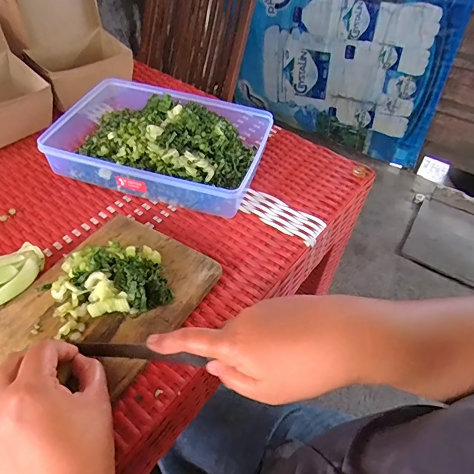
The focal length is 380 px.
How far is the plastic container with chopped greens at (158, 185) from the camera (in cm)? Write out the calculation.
Edge pixels: (47, 128), (253, 177)
Real size ≈ 29.6 cm
Apparent size = √((253 - 47)² + (177 - 128)²) = 212 px
Depth = focal length · real size / apparent size = 380 · 29.6 / 212 = 53.1 cm
